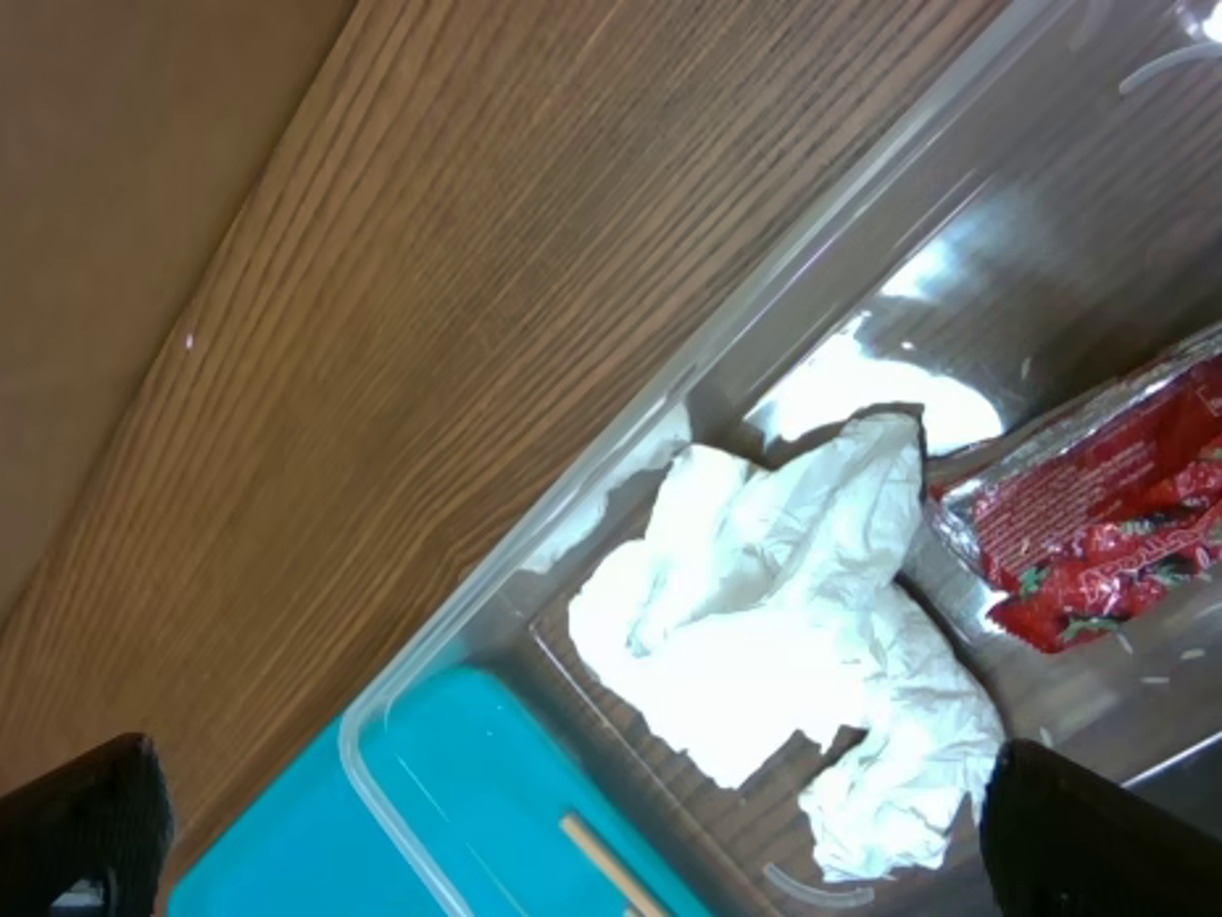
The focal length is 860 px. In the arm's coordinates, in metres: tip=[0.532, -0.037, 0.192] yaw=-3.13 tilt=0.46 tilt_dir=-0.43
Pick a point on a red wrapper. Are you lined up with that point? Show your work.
Red wrapper: at (1144, 478)
Spot straight below the gripper: (817, 462)
Error right in the image ~ 0.079 m
Error up in the image ~ 0.006 m
Image right, in the arm's axes = (cos(yaw), sin(yaw)) = (cos(-3.13), sin(-3.13)) = (-1.000, -0.012)
Image up, in the arm's axes = (-sin(yaw), cos(yaw)) = (0.012, -1.000)
Move = error right * image right + error up * image up = 0.079 * (-1.000, -0.012) + 0.006 * (0.012, -1.000) = (-0.079, -0.007) m
Goal = tip + move = (0.532, -0.037) + (-0.079, -0.007) = (0.453, -0.044) m
Distance to move = sqrt((-0.079)**2 + (-0.007)**2) = 0.079 m
Lined up (within 0.02 m)? 0.079 >= 0.02, so no
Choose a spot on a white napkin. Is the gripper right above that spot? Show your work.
White napkin: at (746, 628)
Spot straight below the gripper: (817, 462)
Error right in the image ~ -0.017 m
Error up in the image ~ -0.053 m
Image right, in the arm's axes = (cos(yaw), sin(yaw)) = (cos(-3.13), sin(-3.13)) = (-1.000, -0.012)
Image up, in the arm's axes = (-sin(yaw), cos(yaw)) = (0.012, -1.000)
Move = error right * image right + error up * image up = -0.017 * (-1.000, -0.012) + (-0.053) * (0.012, -1.000) = (0.016, 0.053) m
Goal = tip + move = (0.532, -0.037) + (0.016, 0.053) = (0.548, 0.016) m
Distance to move = sqrt(0.016**2 + 0.053**2) = 0.055 m
Lined up (within 0.02 m)? 0.055 >= 0.02, so no
